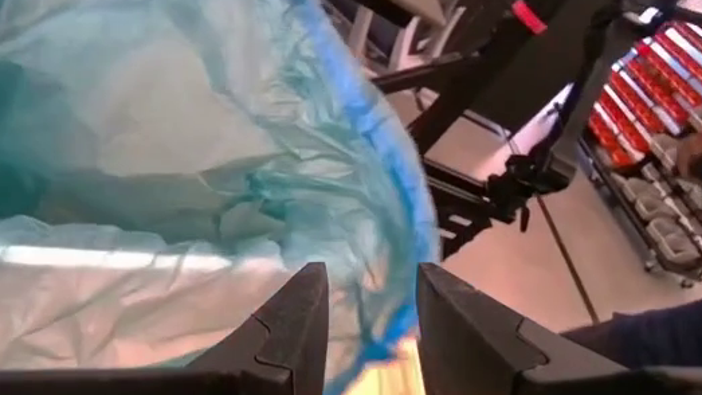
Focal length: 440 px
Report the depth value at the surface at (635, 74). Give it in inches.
Approx. 136.8 inches.
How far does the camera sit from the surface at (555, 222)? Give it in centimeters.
Approx. 274.0 centimeters.
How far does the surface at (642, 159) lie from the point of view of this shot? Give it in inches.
Approx. 128.5 inches.
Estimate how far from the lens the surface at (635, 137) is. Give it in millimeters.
Approx. 3323 millimeters.
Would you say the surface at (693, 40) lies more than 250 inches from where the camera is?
No.
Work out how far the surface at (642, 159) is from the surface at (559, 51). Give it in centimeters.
Approx. 126.9 centimeters.
